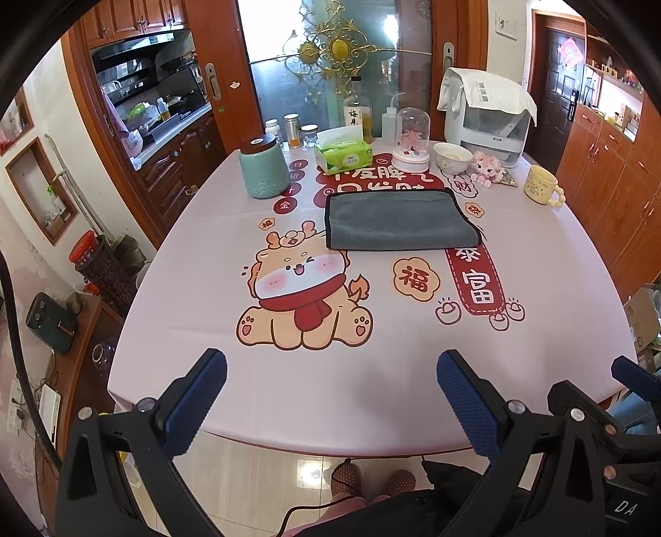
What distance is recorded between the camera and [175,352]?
1.196 feet

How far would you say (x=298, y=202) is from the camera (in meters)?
0.569

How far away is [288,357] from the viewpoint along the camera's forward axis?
350 mm

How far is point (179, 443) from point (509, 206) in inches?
28.65

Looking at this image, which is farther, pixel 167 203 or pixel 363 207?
pixel 167 203

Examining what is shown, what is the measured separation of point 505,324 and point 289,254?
40.3cm

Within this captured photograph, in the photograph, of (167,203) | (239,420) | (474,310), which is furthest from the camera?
(167,203)

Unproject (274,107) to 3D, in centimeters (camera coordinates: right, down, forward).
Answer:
(-19.4, -61.4, 74.0)

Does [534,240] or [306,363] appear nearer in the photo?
[306,363]

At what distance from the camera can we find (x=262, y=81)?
659 millimetres

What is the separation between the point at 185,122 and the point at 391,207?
5.884ft

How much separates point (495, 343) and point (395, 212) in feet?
1.040

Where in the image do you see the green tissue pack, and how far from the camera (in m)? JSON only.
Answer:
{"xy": [342, 153], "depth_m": 0.588}

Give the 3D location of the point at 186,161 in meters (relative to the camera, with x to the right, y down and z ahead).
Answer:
(-1.043, -0.863, 1.497)

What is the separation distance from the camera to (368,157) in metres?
0.619

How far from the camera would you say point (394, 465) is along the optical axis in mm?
790

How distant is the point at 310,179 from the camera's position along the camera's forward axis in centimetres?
62.9

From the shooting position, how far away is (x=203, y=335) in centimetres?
38.2
